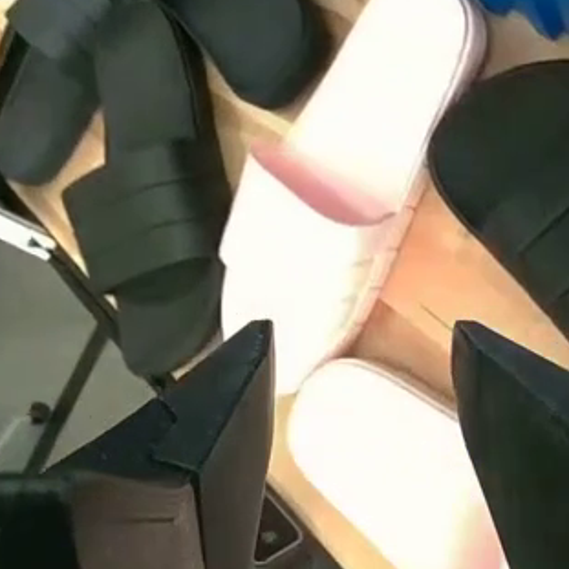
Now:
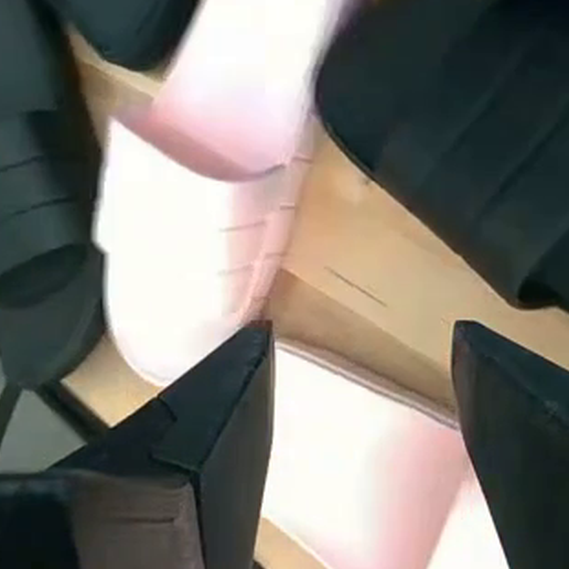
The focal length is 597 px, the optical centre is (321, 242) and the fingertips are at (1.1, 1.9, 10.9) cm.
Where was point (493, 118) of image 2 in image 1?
out of view
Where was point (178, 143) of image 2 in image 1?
[303, 183]
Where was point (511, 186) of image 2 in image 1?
out of view
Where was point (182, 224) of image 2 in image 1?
[300, 254]
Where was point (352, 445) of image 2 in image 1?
[424, 461]
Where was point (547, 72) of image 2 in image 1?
out of view
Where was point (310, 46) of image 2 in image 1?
[429, 109]
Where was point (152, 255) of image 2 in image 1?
[269, 273]
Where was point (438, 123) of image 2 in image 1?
[544, 196]
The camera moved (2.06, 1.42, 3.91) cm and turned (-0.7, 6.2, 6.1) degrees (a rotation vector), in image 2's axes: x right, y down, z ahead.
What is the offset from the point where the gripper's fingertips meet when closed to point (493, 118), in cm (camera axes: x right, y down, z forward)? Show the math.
Same point in image 1: out of view, so can't triangulate
Estimated depth ≈ 21.1 cm
Right of the camera = (x - centre x) · depth / focal length = (493 - 321) · 21.1 / 597 = 6.1 cm
Down from the camera = (y - centre y) · depth / focal length = (118 - 242) · 21.1 / 597 = -4.4 cm
From the fingertips = (right, down, depth) - fingertips = (6.1, -4.4, 21.1) - (1.1, 1.9, 10.9) = (5.0, -6.3, 10.2) cm
Between the fingers? no
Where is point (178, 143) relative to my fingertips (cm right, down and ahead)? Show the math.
Same point in image 1: (303, 183)
Lens distortion: small
Corrected for the turn = (303, 183) rotated by (0.7, -6.2, -6.1) degrees = (231, 181)
Disparity in x = 231 - 178 = 53 px
Pixels from centre = 231 - 321 = -90 px
Depth = (focal length · move right - pixels from centre · move ahead) / disparity = (597 · 2.06 - (-90) · 3.91) / 53 = (1229.82 - (-351.9)) / 53 = 1581.72 / 53 = 29.8 cm
Right of the camera = (x - centre x) · depth / focal length = (178 - 321) · 29.8 / 597 = -7.1 cm
Down from the camera = (y - centre y) · depth / focal length = (143 - 242) · 29.8 / 597 = -4.9 cm
From the fingertips = (right, down, depth) - fingertips = (-7.1, -4.9, 29.8) - (1.1, 1.9, 10.9) = (-8.2, -6.8, 18.9) cm
Between the fingers? no
